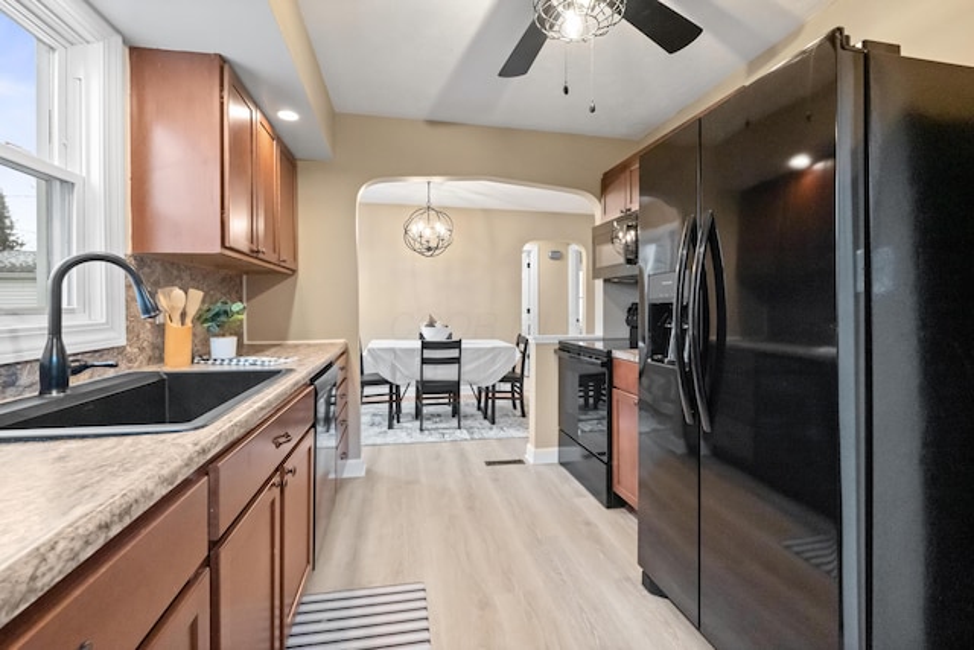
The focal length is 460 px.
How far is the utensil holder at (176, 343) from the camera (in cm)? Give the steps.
Opposite edges: (178, 324), (178, 368)
True size ≈ 18.3 cm
Size in pixels = 368 − 324 = 44 px
Distance = focal length × true size / size in pixels = 460 × 18.3 / 44 = 191.3 cm
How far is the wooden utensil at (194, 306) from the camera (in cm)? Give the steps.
Opposite edges: (196, 289), (190, 324)
True size ≈ 15.9 cm
Size in pixels = √((196 − 190)² + (324 − 289)²) = 36 px
Distance = focal length × true size / size in pixels = 460 × 15.9 / 36 = 203.2 cm
